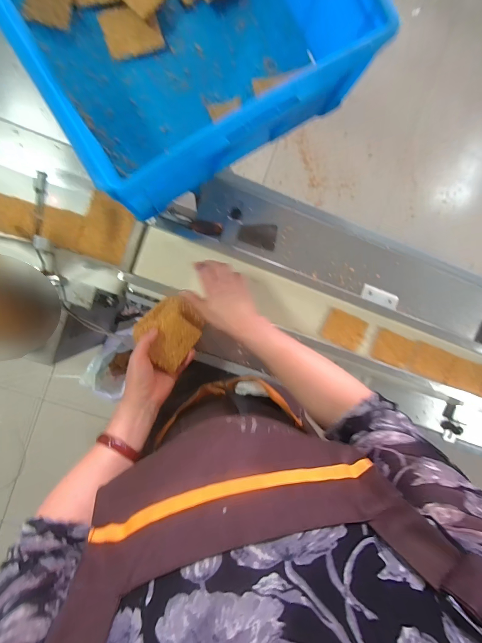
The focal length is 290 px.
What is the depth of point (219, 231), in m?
0.58
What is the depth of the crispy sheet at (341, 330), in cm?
63.5
